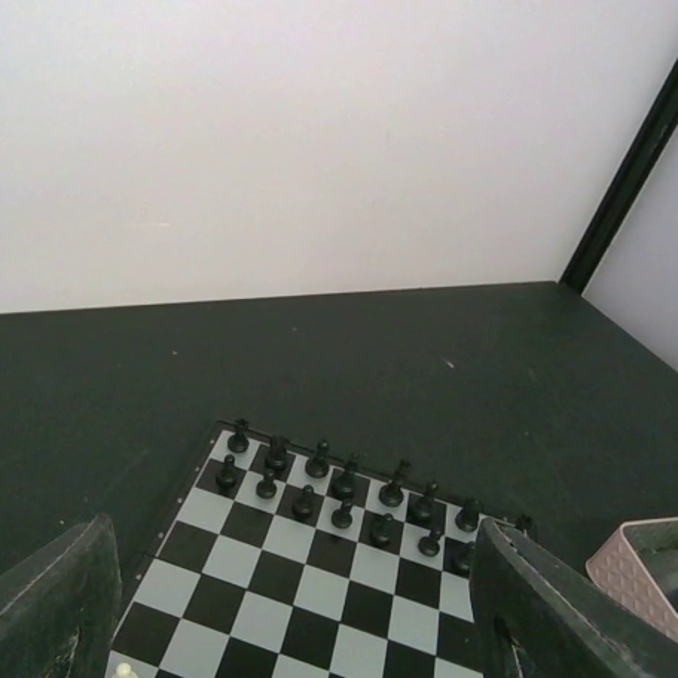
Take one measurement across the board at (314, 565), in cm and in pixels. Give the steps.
Actual size ~ 21.4 cm
Endpoints: (143, 565), (451, 565)
Size in the image = 451 - 143 = 308 px
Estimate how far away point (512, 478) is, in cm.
51.9
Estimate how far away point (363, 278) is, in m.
0.754
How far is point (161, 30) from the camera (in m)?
0.490
